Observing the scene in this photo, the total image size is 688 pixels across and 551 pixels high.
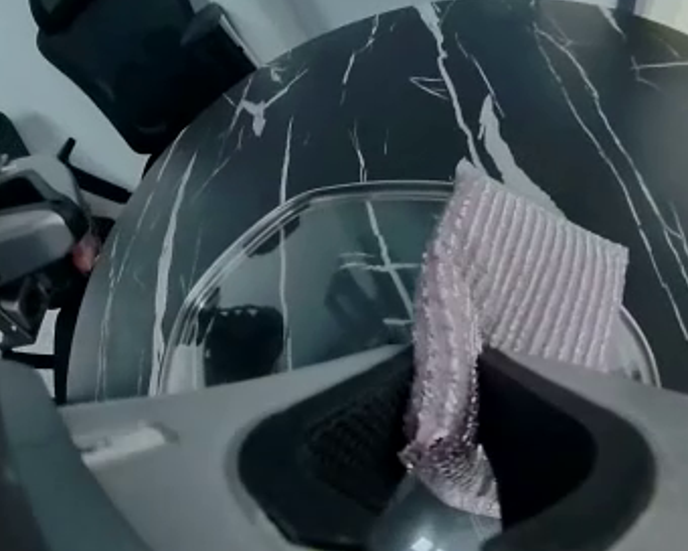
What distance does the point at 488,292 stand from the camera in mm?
108

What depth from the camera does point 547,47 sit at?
0.162m

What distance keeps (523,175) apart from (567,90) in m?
0.085

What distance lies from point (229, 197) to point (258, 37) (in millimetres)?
623

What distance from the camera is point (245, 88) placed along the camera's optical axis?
35.3 centimetres

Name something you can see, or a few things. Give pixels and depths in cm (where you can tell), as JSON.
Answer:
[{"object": "glass", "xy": [284, 274]}, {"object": "pale pink ribbed scrub cloth", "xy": [510, 274], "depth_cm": 10.6}]

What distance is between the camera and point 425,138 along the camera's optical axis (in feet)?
0.639

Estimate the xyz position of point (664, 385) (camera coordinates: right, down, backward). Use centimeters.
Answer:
(13.8, 6.4, -9.2)

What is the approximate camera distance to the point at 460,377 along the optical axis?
9.6 cm

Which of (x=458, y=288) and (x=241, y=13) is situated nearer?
(x=458, y=288)

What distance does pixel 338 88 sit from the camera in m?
0.261

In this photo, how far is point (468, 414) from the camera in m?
0.096

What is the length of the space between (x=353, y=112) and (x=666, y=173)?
24.3 centimetres

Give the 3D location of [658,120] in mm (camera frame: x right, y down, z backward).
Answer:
(197, -91, -107)

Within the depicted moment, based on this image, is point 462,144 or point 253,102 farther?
point 253,102

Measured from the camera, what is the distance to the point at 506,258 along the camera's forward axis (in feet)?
0.351

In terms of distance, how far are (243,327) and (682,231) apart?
0.279m

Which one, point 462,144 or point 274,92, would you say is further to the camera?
point 274,92
